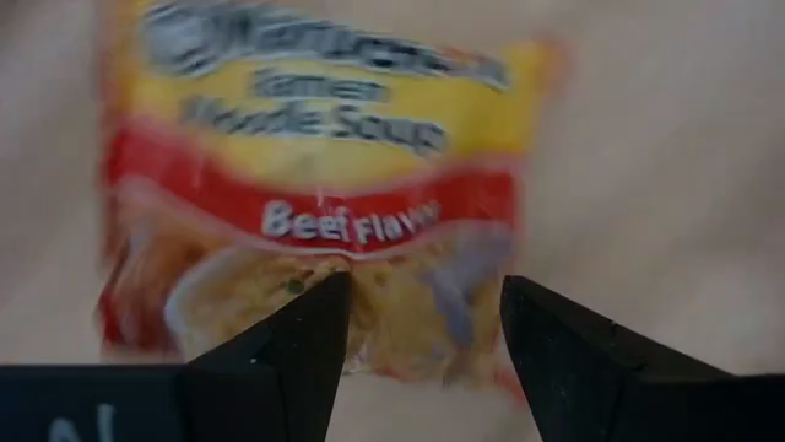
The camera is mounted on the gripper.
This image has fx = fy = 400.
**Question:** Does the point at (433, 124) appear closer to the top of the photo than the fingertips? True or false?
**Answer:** true

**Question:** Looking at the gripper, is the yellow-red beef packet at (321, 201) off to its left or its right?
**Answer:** left

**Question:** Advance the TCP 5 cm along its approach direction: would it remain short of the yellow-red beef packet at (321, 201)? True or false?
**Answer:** false

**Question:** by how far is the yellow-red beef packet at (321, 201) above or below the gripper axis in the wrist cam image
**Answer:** up: 2 cm

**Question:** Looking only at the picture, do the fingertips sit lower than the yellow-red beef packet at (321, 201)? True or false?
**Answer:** true

